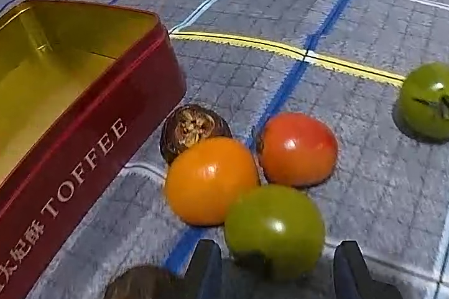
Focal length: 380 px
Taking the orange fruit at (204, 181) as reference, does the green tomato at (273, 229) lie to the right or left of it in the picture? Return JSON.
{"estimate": "right"}
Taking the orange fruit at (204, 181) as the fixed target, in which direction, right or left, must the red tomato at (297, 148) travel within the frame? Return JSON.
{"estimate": "left"}
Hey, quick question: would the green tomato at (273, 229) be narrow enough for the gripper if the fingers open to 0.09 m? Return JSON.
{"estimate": true}
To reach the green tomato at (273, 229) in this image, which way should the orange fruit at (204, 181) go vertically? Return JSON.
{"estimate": "down"}
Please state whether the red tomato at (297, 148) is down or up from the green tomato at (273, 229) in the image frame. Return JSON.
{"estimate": "up"}
